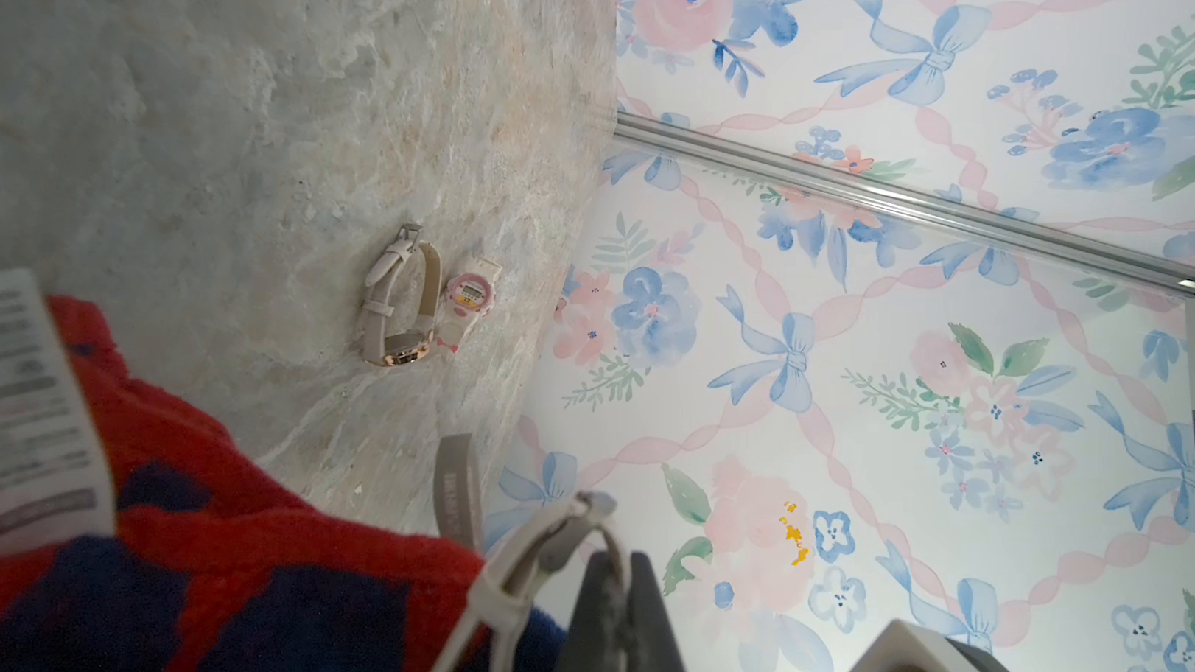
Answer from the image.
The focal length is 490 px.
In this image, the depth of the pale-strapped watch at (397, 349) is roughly 258 millimeters.
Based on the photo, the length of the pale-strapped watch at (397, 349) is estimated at 69 millimeters.
